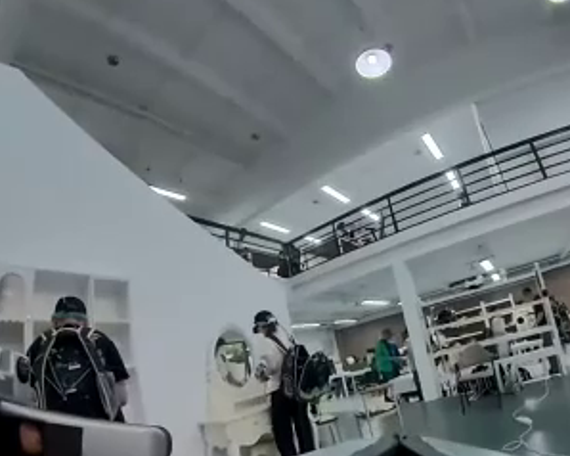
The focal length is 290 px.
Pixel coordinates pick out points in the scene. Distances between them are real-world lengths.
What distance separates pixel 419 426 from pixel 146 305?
121.55 inches

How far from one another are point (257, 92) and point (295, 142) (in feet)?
4.860

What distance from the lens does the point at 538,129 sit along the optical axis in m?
3.827

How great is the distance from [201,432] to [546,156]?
5.672m

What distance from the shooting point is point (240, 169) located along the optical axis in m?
8.330

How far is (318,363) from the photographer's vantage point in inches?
84.99

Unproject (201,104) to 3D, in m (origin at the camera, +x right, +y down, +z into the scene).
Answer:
(-1.802, -2.553, 6.406)

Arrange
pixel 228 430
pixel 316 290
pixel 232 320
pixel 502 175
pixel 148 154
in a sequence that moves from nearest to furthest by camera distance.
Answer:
pixel 228 430
pixel 232 320
pixel 502 175
pixel 316 290
pixel 148 154

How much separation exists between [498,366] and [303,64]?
622.5cm

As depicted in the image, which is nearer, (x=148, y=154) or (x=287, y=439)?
(x=287, y=439)

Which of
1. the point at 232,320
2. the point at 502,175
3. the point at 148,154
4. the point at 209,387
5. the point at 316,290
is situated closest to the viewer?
the point at 209,387

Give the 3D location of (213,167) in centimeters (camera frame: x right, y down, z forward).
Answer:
(-189.1, -157.7, 818.9)

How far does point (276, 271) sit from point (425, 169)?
484.5 cm

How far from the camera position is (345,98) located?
6298mm

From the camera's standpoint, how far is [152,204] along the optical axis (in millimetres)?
2882

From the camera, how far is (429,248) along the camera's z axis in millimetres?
4241

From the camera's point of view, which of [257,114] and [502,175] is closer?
[502,175]

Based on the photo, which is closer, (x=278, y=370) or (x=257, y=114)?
(x=278, y=370)

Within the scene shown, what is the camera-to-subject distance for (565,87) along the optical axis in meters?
3.497

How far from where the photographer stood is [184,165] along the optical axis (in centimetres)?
801.7

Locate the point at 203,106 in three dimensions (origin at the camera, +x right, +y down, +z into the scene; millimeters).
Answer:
(-1775, -2534, 6467)

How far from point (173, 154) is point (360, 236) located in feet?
16.392

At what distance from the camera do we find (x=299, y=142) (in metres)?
7.136
